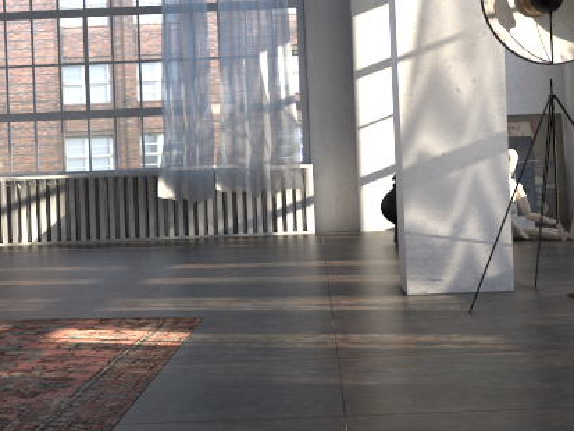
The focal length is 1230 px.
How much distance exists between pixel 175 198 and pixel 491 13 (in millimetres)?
9042

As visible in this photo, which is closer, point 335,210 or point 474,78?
point 474,78

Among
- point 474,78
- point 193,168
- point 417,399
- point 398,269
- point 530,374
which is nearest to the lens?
point 417,399

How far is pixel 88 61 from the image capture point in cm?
1569

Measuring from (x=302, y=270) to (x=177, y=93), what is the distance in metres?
7.01

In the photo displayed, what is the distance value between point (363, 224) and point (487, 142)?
8.57 m

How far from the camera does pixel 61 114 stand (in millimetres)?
15717

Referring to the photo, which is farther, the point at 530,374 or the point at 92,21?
the point at 92,21

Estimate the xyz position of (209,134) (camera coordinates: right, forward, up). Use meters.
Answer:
(-0.97, 15.23, 1.01)

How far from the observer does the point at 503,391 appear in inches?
144

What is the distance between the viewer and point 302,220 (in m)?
15.4

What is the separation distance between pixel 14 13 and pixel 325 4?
3.99 metres

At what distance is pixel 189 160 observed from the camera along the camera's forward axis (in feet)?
49.9

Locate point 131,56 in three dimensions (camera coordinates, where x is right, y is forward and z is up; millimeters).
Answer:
(-1991, 15673, 2035)

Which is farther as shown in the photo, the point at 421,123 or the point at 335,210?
the point at 335,210

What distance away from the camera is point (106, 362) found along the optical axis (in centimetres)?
458

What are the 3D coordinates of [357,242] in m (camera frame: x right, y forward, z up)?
(0.73, 12.62, -0.28)

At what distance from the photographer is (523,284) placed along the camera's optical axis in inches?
280

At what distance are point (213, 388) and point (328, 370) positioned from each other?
462 mm

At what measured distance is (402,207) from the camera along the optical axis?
6.90 metres

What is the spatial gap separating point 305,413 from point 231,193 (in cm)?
1199

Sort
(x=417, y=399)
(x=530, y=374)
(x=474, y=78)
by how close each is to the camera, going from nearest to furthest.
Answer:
(x=417, y=399), (x=530, y=374), (x=474, y=78)

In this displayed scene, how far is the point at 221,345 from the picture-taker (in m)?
4.97
